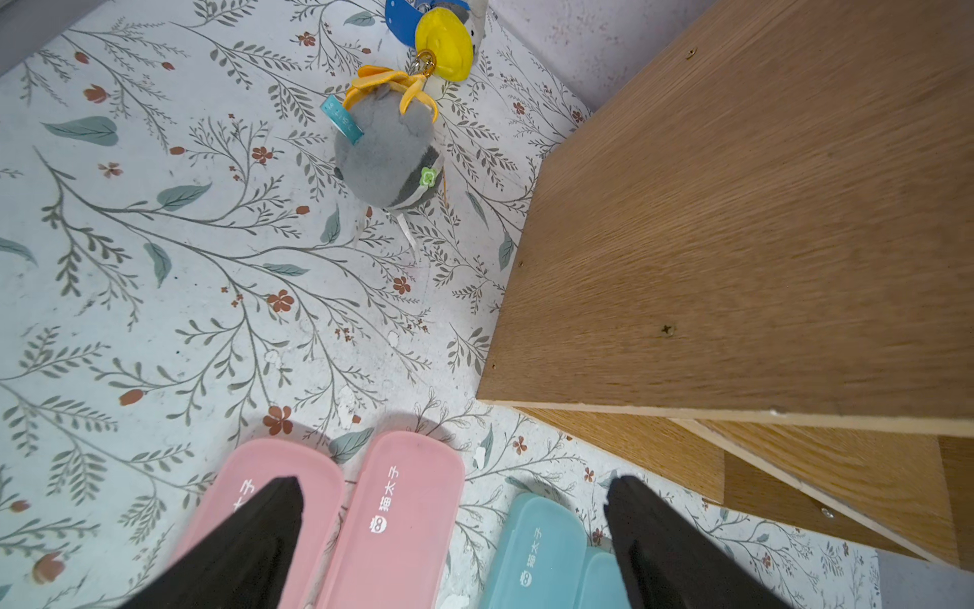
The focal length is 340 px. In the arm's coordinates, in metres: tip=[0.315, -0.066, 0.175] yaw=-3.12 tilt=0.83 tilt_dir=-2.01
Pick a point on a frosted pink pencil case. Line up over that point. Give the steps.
Frosted pink pencil case: pixel (397, 529)
Spot straight below the gripper: (361, 434)
Gap right in the picture ≈ 0.024 m
Gap up in the picture ≈ -0.056 m
Picture right, in the arm's axes = (cos(yaw), sin(yaw)) = (cos(-3.12), sin(-3.12)) = (-1.000, -0.022)
Picture up, in the arm's axes = (-sin(yaw), cos(yaw)) = (0.022, -1.000)
Move = gap right × picture right + gap up × picture up = 0.024 × (-1.000, -0.022) + (-0.056) × (0.022, -1.000) = (-0.025, 0.055) m
Goal = tip + move = (0.315, -0.066) + (-0.025, 0.055) = (0.290, -0.011) m
Length of the move = √((-0.025)² + 0.055²) = 0.060 m
Lined up before moving (within 0.02 m)? 0.060 ≥ 0.02, so no
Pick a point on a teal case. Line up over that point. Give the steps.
Teal case: pixel (535, 582)
Spot straight below the gripper: (361, 434)
Gap right in the picture ≈ 0.136 m
Gap up in the picture ≈ -0.107 m
Picture right, in the arm's axes = (cos(yaw), sin(yaw)) = (cos(-3.12), sin(-3.12)) = (-1.000, -0.022)
Picture up, in the arm's axes = (-sin(yaw), cos(yaw)) = (0.022, -1.000)
Move = gap right × picture right + gap up × picture up = 0.136 × (-1.000, -0.022) + (-0.107) × (0.022, -1.000) = (-0.138, 0.104) m
Goal = tip + move = (0.315, -0.066) + (-0.138, 0.104) = (0.177, 0.038) m
Length of the move = √((-0.138)² + 0.104²) = 0.173 m
Lined up before moving (within 0.02 m)? 0.173 ≥ 0.02, so no
